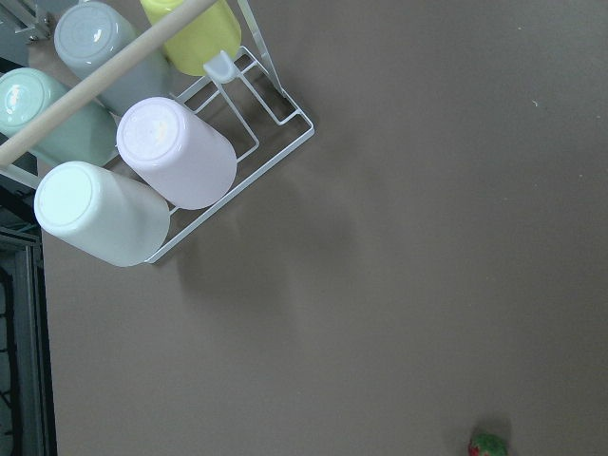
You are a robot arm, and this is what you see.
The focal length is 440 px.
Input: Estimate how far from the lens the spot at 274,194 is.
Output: I'd say 0.464m.
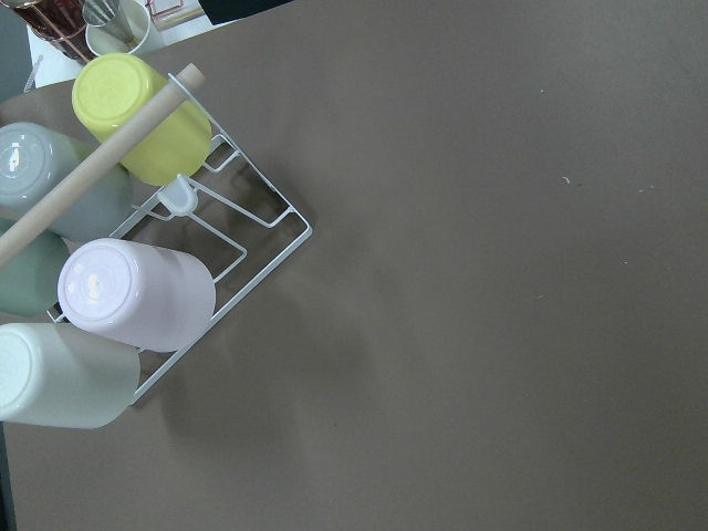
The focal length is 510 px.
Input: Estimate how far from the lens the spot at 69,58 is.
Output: I'd say 0.637m.
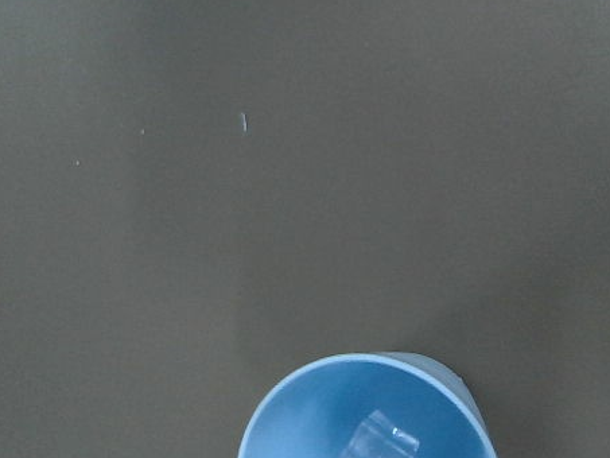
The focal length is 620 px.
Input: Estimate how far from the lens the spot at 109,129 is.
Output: I'd say 0.304m.
